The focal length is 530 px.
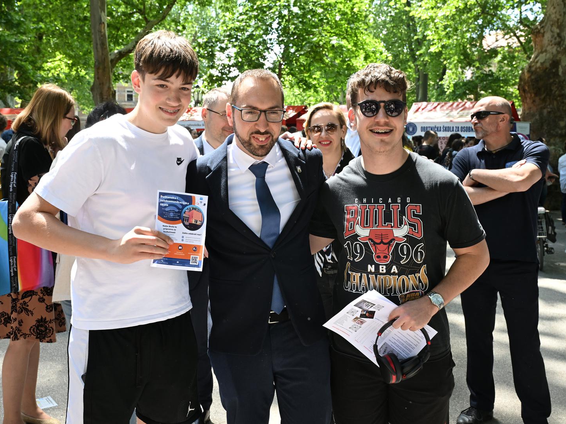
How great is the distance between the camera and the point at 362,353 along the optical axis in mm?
2410

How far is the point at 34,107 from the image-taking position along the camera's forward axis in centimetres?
366

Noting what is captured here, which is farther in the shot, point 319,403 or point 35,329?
point 35,329

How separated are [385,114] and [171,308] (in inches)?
51.4

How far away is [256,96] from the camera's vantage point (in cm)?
253

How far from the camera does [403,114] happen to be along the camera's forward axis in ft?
8.08

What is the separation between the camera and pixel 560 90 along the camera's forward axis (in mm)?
14096

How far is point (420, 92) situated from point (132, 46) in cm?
2782

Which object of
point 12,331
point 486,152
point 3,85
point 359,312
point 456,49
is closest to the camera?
point 359,312

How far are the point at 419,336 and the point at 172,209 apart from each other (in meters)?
1.22

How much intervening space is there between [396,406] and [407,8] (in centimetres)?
2835

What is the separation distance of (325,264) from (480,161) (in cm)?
146

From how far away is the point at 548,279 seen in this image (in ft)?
26.1

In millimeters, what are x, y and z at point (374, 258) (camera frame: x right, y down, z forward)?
(419, 214, 2413)

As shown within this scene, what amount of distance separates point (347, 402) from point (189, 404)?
746mm

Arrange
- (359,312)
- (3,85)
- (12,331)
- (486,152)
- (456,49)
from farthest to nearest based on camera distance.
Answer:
(456,49) > (3,85) > (486,152) > (12,331) > (359,312)

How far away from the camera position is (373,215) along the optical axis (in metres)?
2.42

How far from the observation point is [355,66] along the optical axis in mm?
25572

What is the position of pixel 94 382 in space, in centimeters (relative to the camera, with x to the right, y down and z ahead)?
(-81, 73, 225)

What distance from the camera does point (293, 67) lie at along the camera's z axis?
66.4 ft

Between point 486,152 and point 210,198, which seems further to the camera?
point 486,152

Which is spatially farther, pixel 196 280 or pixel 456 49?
pixel 456 49

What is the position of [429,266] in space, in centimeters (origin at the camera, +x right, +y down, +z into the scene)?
(66, 25, 240)
